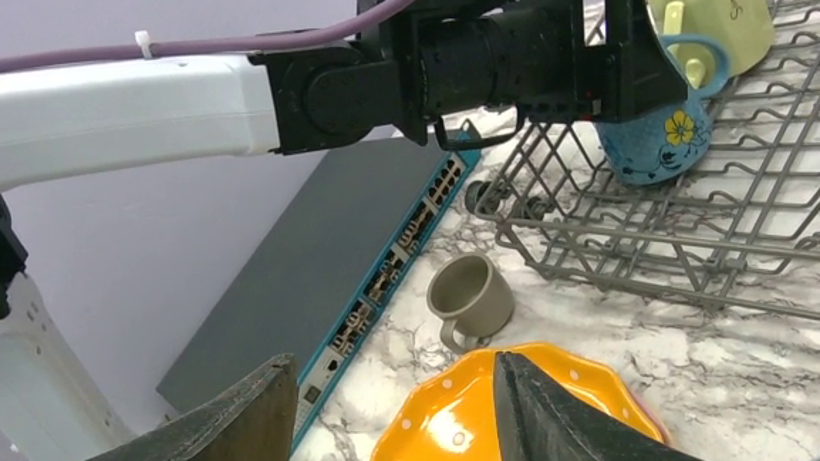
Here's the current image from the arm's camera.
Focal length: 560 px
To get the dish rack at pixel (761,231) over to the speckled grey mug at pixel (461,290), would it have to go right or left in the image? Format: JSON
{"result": "left"}
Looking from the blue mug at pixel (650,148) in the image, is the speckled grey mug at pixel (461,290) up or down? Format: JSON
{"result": "down"}
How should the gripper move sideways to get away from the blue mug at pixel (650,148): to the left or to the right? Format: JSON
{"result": "left"}
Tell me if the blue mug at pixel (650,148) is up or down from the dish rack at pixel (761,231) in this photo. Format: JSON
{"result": "up"}
